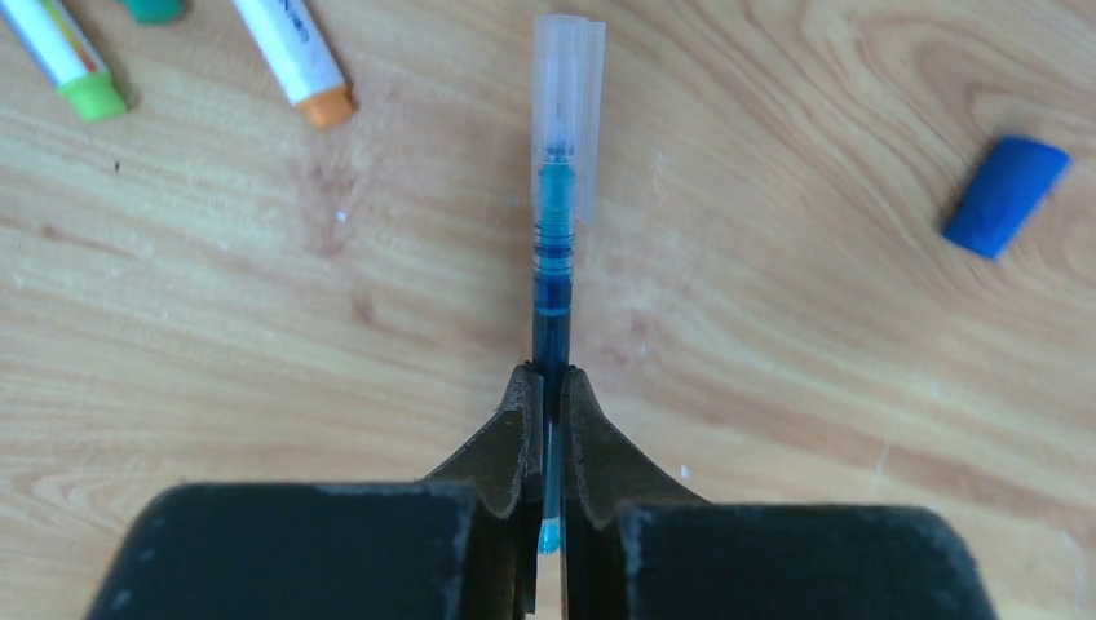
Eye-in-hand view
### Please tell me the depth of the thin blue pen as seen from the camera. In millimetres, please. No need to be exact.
130 mm

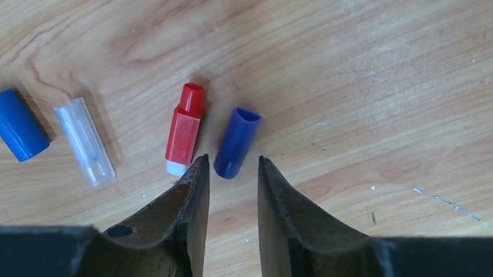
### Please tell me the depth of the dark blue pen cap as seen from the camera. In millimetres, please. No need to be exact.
146 mm

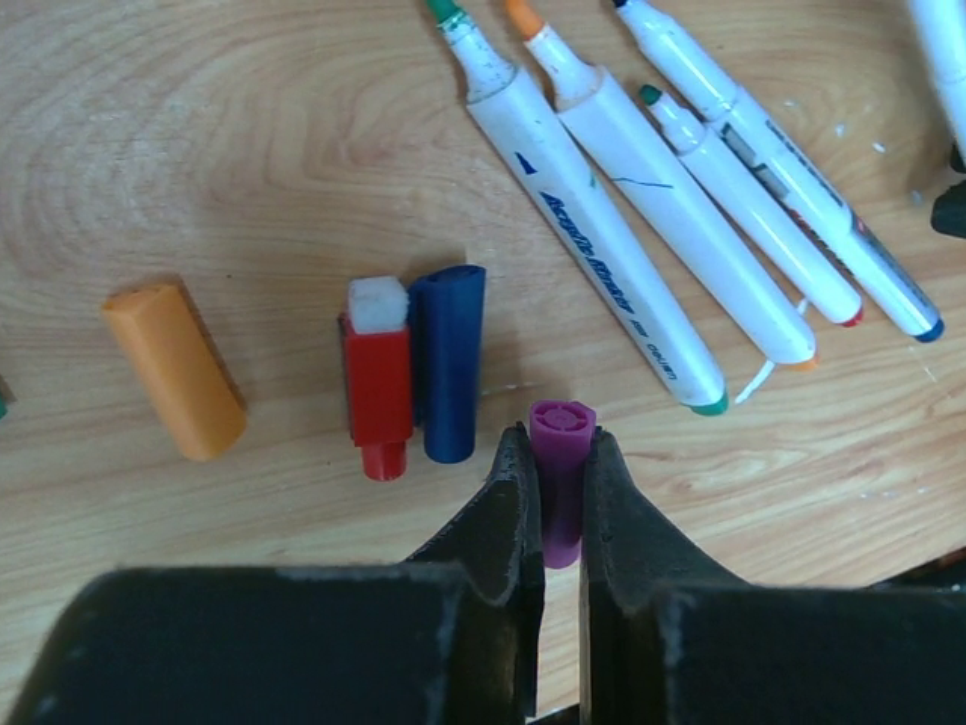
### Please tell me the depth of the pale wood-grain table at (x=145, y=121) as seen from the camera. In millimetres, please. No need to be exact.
102 mm

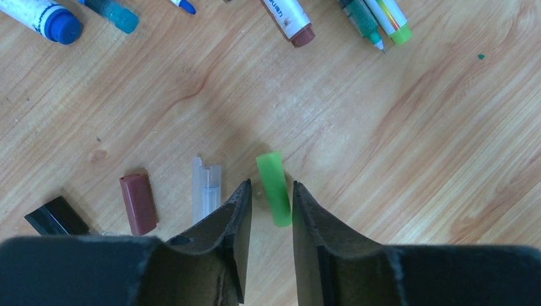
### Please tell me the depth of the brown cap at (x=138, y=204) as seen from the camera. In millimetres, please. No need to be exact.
139 mm

